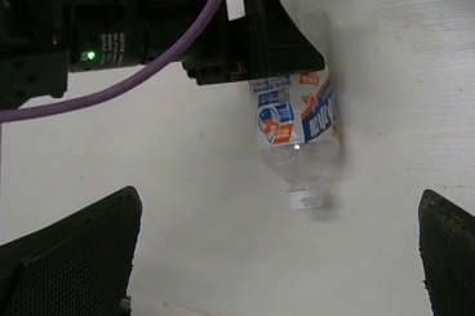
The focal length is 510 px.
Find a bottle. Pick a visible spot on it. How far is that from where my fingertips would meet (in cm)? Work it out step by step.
Where the fingertips would meet: at (278, 198), depth: about 14.9 cm
Bottle: at (297, 139), depth: about 44.5 cm
Forward = object depth - fingertip depth = 44.5 - 14.9 = 29.6 cm
Right of the fingertips: about 0.4 cm
Down from the fingertips: about -1.8 cm
Straight-line distance = sqrt(forward^2 + right^2 + down^2) = sqrt(29.6^2 + 0.4^2 + (-1.8)^2) = 29.7 cm
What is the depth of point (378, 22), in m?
0.470
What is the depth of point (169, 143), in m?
0.614
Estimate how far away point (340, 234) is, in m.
0.484
